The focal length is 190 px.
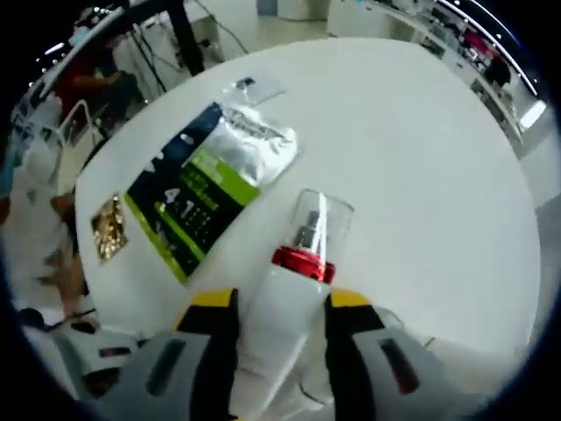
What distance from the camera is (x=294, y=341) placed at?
0.263 ft

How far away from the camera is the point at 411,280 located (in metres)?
0.120

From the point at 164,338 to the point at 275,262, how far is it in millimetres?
69

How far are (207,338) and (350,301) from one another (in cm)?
7.3

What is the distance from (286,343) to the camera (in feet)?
0.261

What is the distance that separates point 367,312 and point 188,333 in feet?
0.264

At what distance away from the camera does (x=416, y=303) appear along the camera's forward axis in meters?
0.109

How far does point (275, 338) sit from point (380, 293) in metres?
0.092

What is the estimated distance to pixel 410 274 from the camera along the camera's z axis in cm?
12.2

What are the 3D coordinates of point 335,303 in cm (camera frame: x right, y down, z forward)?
(2.9, 4.9, 8.5)

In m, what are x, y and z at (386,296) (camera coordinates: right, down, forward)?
(0.085, 0.070, 0.118)

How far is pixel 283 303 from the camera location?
86 mm

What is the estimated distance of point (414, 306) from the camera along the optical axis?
0.109 meters

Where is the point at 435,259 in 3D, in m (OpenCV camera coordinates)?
(0.145, 0.046, 0.122)

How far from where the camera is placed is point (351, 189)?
14.8 centimetres

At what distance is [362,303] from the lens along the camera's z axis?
3.16 inches
